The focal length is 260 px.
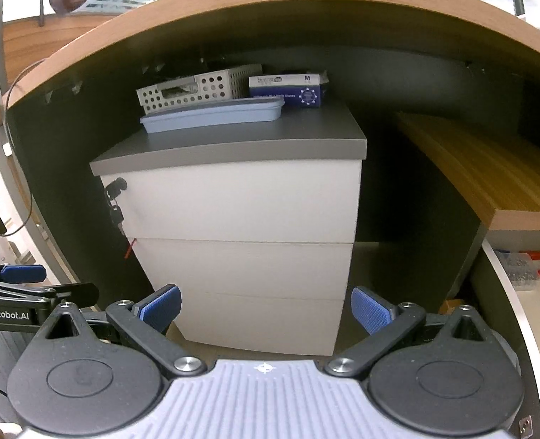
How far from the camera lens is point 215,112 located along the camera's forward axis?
379 mm

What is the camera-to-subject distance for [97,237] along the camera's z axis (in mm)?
467

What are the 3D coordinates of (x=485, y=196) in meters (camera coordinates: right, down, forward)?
(0.230, -0.026, 0.211)

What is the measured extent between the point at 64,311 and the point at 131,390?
0.049 meters

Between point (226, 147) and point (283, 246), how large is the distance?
0.560 ft

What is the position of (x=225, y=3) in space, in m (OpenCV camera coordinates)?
(-0.032, -0.160, 0.146)

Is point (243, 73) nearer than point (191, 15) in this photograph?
No

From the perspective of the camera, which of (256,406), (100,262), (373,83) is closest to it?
(256,406)

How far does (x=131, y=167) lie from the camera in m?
0.342

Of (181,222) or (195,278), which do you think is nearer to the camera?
(181,222)

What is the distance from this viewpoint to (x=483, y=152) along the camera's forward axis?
31.6cm

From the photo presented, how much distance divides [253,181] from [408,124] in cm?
33.8

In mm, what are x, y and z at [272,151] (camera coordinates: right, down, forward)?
(3, -79, 303)

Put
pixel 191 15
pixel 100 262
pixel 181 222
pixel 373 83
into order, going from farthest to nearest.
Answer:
1. pixel 373 83
2. pixel 100 262
3. pixel 181 222
4. pixel 191 15

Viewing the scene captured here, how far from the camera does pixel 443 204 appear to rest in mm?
327

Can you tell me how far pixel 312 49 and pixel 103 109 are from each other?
1.876 ft

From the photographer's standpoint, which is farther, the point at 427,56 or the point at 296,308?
the point at 427,56

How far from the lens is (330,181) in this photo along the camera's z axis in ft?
1.059

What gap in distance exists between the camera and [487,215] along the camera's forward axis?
205mm

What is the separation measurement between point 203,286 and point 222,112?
31.7cm

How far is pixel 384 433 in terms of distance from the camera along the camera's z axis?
0.032 m

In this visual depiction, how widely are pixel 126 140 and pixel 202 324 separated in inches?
17.06

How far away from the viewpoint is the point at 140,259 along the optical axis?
475mm
